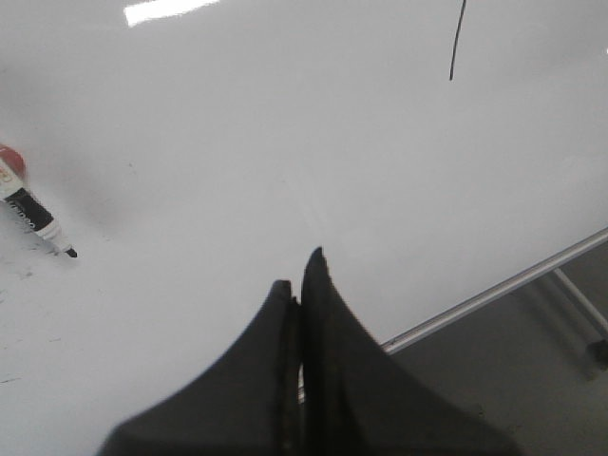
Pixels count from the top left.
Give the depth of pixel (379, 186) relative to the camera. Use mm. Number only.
416
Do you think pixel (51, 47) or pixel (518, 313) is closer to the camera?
pixel (51, 47)
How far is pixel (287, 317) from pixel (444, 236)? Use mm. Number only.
385
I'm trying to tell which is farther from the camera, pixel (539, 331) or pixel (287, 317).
pixel (539, 331)
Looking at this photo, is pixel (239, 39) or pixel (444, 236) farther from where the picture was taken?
pixel (444, 236)
